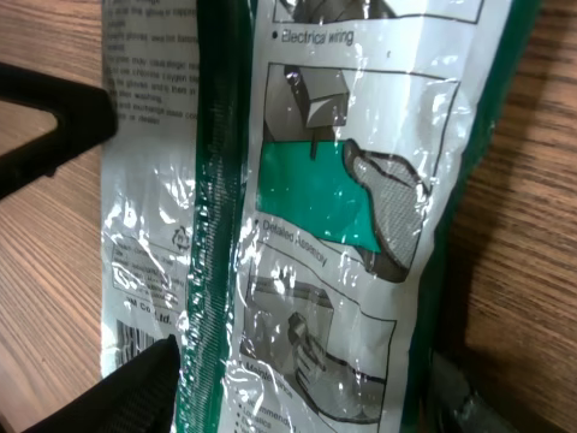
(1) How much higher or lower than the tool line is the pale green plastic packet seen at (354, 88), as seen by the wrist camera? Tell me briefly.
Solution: 0.062 m up.
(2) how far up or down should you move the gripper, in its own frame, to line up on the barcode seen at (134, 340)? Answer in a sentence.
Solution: In the gripper's own frame, the vertical correction needed to align with the barcode seen at (134, 340) is 0.034 m down.
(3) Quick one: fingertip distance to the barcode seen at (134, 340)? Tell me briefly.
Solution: approx 0.084 m
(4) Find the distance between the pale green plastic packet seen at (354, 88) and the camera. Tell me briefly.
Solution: Depth: 0.077 m.
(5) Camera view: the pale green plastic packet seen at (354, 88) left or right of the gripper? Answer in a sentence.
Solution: It's right for the pale green plastic packet seen at (354, 88).
